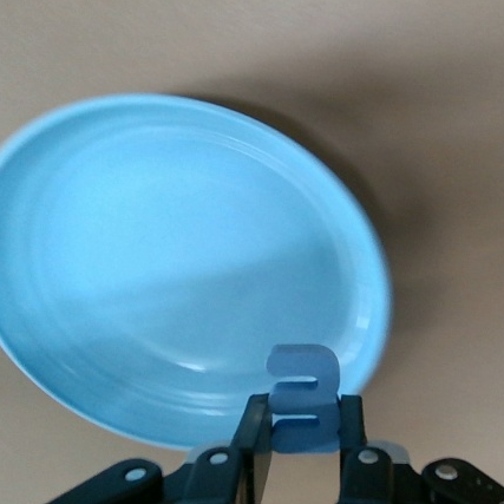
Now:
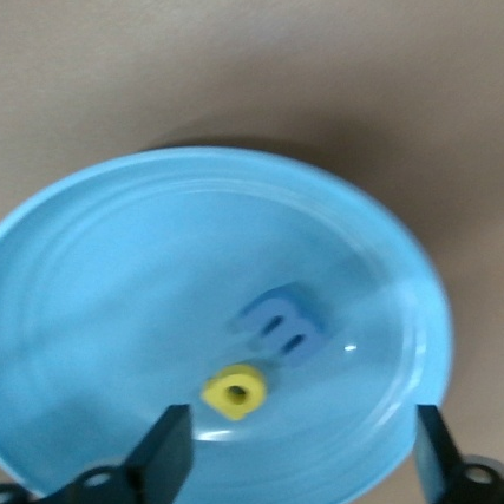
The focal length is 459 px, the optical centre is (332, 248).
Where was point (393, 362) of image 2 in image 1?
[338, 332]
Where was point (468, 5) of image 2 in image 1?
[469, 34]
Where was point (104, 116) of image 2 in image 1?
[137, 58]
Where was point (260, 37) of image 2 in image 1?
[281, 21]
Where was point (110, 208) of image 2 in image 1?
[125, 136]
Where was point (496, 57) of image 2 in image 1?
[486, 86]
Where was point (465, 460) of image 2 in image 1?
on the gripper
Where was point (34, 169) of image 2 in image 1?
[72, 89]
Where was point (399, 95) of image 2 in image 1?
[392, 99]
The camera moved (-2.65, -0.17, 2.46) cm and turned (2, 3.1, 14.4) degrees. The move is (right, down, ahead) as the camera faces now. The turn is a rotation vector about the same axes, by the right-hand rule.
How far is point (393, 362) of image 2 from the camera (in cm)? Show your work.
Same point in image 1: (338, 332)
Lens distortion: small
With the camera's turn undone = (338, 332) rotated by (-2, -3.1, -14.4) degrees = (336, 347)
Shift in x = 336 - 393 = -57 px
Pixels from centre = 336 - 332 = 4 px
Depth = (focal length * move right - pixels from centre * move ahead) / shift = (459 * (-2.65) - 4 * 2.46) / (-57) = (-1216.35 - 9.84) / (-57) = -1226.19 / (-57) = 21.5 cm
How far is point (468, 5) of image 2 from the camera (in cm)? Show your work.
Same point in image 1: (469, 34)
Lens distortion: small
With the camera's turn undone = (469, 34) rotated by (-2, -3.1, -14.4) degrees = (387, 32)
Shift in x = 387 - 468 = -81 px
Pixels from centre = 387 - 332 = 55 px
Depth = (focal length * move right - pixels from centre * move ahead) / shift = (459 * (-2.65) - 55 * 2.46) / (-81) = (-1216.35 - 135.3) / (-81) = -1351.65 / (-81) = 16.7 cm
